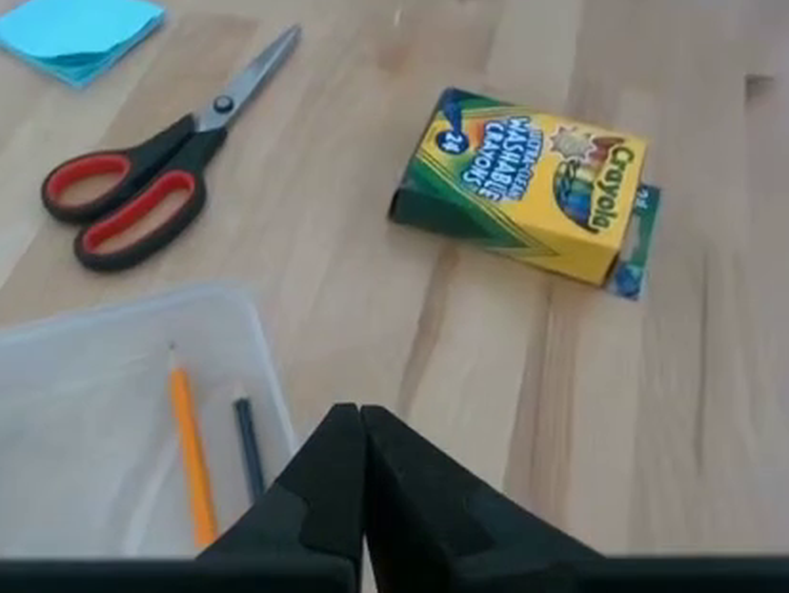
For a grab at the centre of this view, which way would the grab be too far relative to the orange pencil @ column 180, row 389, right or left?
Right.
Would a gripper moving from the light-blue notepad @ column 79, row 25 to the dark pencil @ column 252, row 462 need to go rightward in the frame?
Yes.
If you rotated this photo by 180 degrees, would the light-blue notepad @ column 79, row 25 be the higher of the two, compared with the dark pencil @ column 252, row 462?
No.
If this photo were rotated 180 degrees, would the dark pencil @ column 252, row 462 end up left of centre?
No.
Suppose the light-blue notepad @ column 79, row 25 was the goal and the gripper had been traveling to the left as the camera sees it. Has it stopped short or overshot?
Stopped short.
